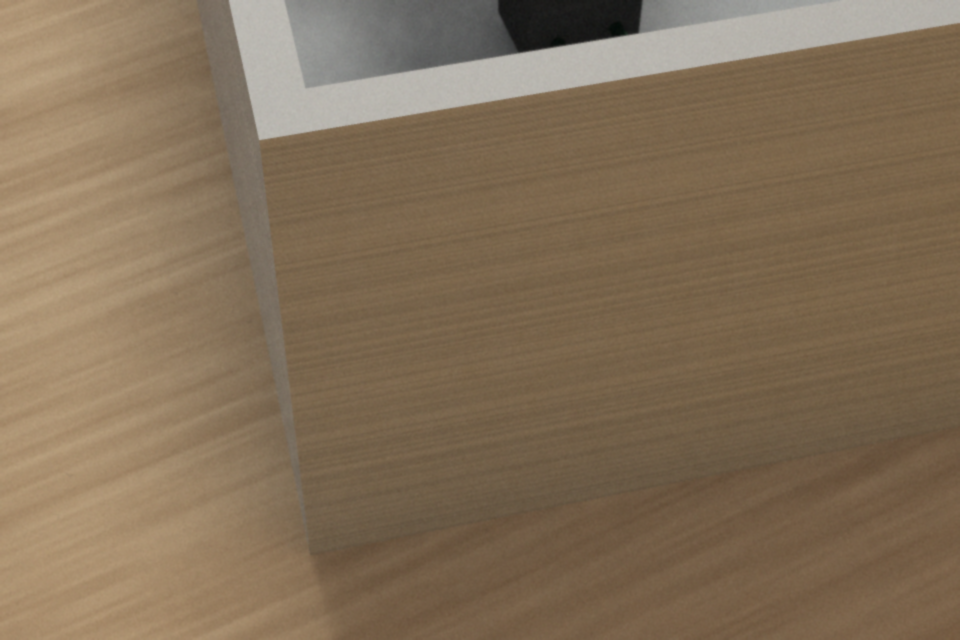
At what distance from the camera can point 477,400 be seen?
468 millimetres

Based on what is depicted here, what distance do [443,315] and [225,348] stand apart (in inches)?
5.13

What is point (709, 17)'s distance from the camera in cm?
61.8

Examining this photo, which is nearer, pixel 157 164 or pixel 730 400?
pixel 730 400

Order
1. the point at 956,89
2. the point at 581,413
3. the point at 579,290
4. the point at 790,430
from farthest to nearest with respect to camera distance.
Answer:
1. the point at 790,430
2. the point at 581,413
3. the point at 579,290
4. the point at 956,89

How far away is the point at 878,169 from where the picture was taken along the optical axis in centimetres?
42.8

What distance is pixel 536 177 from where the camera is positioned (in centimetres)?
40.2

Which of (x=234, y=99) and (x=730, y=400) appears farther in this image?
(x=730, y=400)

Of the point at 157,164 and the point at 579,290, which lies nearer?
the point at 579,290

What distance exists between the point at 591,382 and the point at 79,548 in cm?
14.5

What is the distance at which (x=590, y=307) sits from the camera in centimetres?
44.6

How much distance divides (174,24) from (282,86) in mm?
249

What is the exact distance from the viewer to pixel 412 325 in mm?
436

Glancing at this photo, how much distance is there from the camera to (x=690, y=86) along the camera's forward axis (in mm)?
389

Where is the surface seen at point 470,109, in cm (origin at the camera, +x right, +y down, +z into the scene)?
(-0.2, -4.1, 37.9)

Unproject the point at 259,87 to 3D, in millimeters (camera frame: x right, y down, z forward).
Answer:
(-43, -45, 380)

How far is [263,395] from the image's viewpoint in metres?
0.540

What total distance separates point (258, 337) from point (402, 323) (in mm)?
125

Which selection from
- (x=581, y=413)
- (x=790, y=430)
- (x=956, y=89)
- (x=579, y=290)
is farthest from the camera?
(x=790, y=430)

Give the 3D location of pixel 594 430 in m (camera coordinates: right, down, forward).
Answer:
(0.029, 0.028, 0.493)

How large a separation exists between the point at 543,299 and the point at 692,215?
39 mm

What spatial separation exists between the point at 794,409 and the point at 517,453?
74 millimetres

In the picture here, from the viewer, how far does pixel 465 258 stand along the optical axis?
0.419 metres
